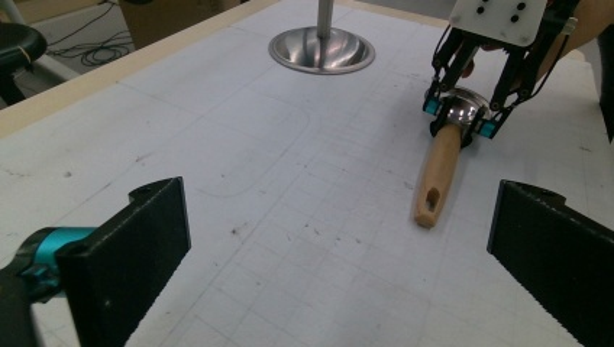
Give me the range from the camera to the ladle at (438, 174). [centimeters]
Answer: 25.4 cm.
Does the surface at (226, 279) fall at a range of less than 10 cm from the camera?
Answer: No.
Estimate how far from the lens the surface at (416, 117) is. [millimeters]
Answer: 338 mm.
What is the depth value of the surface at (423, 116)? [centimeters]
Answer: 34.1 cm.
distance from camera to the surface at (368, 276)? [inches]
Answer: 8.2 in.
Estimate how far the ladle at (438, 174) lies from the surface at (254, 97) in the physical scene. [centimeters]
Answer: 21.0 cm.
